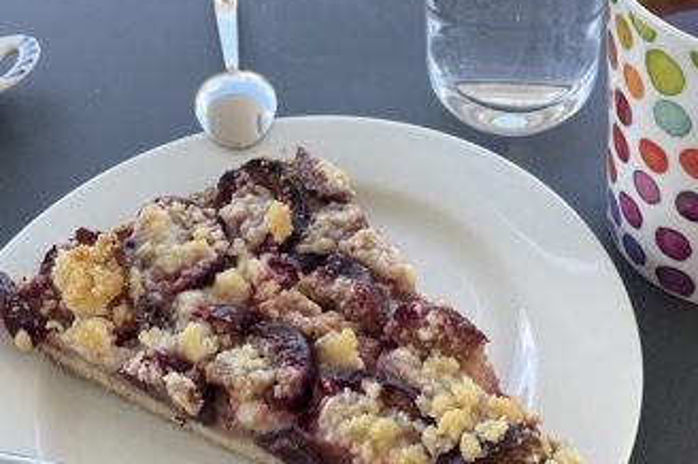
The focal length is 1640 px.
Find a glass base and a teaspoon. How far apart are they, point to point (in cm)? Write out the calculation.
Glass base: pixel (513, 105), depth ≈ 51.9 cm
Teaspoon: pixel (235, 88), depth ≈ 50.8 cm
Offset across the image ≈ 8.7 cm
Depth offset = 51.9 - 50.8 = 1.1 cm
Straight-line distance = sqrt(offset across the image^2 + depth offset^2) = sqrt(8.7^2 + 1.1^2) = 8.8 cm
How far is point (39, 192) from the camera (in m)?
0.491
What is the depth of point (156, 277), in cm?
44.5
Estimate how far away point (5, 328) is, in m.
0.432
